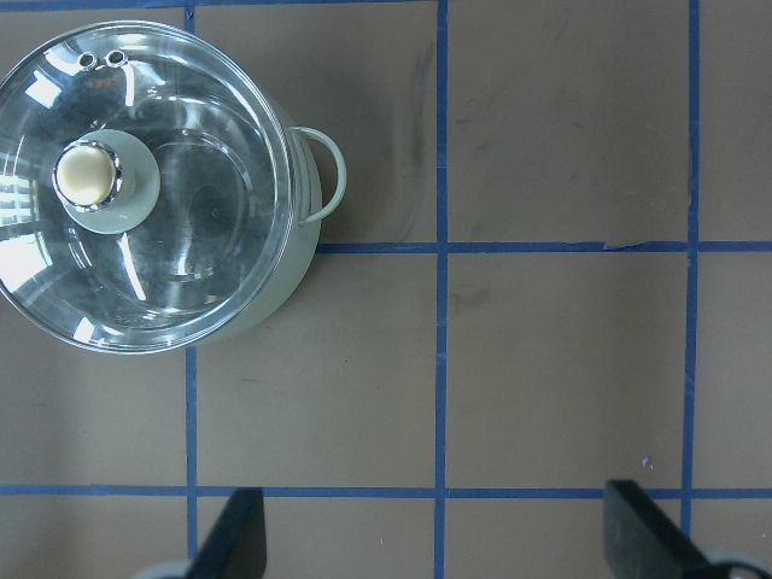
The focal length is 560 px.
With respect to the gripper tips, the lateral displacement of the lid is 0.173 m to the left.
The lid lies ahead of the gripper tips, along the gripper axis, by 0.219 m.
